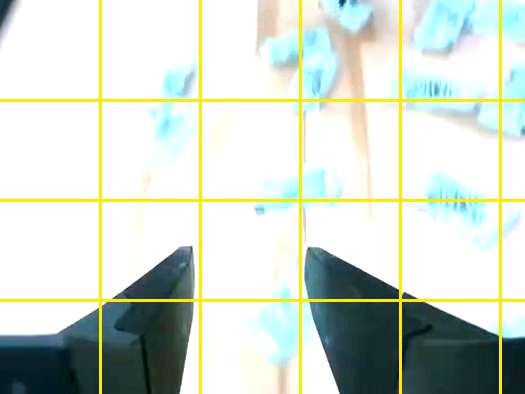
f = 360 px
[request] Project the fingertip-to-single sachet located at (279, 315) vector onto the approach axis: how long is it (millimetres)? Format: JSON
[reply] {"value_mm": 82}
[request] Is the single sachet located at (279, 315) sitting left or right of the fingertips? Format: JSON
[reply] {"value": "right"}
